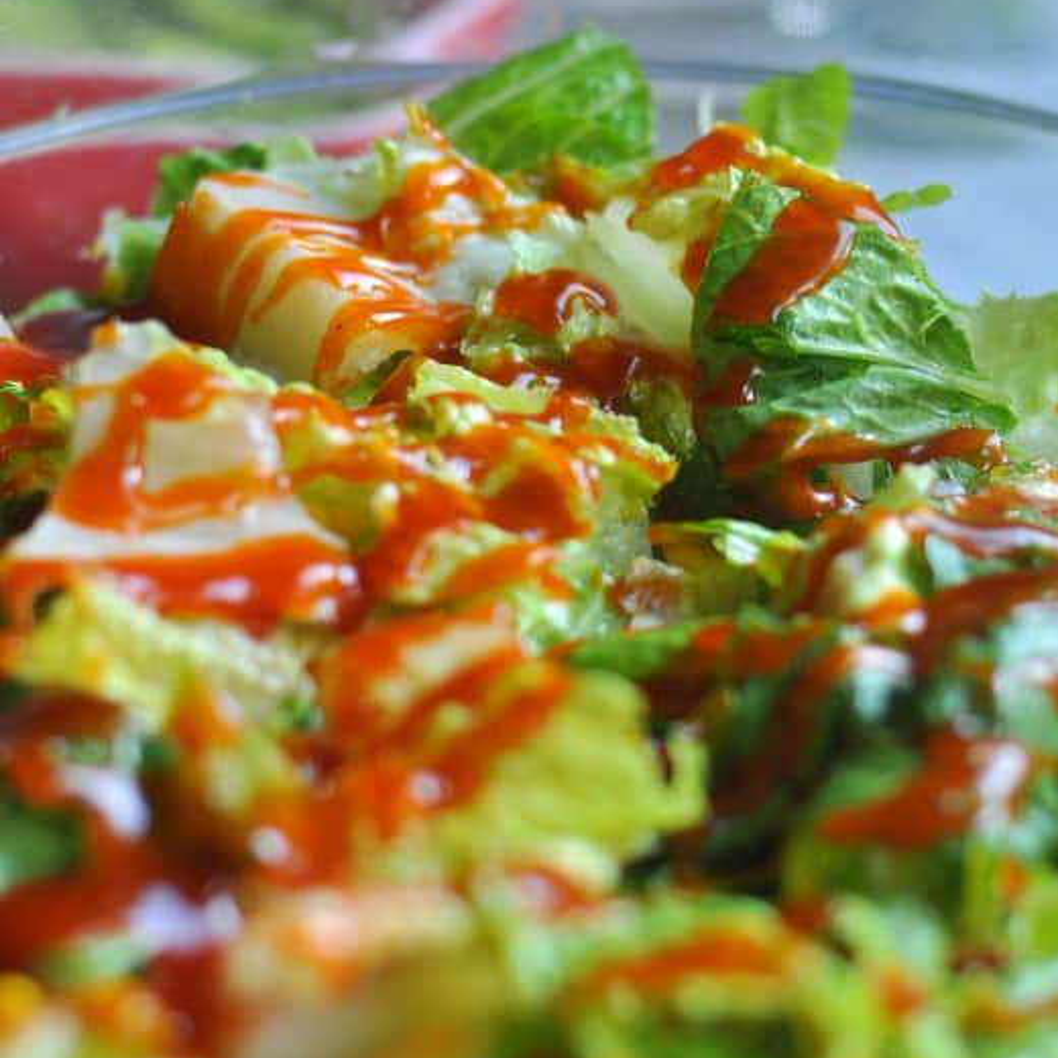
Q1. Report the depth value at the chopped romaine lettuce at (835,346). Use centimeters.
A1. 44.2 cm

